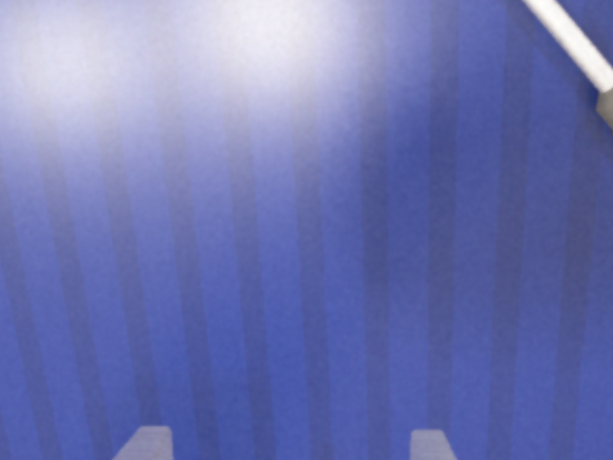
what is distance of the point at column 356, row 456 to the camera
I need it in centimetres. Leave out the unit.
23.3
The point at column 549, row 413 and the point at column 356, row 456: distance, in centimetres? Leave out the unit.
6.4
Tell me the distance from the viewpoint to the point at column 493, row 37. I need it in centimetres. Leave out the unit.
18.2
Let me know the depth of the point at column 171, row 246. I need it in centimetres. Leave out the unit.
21.8
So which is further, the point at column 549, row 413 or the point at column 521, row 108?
point at column 549, row 413
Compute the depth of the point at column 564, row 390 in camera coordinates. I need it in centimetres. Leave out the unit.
21.2
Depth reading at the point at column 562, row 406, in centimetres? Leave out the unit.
21.4
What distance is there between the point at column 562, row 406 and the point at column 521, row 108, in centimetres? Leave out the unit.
9.4
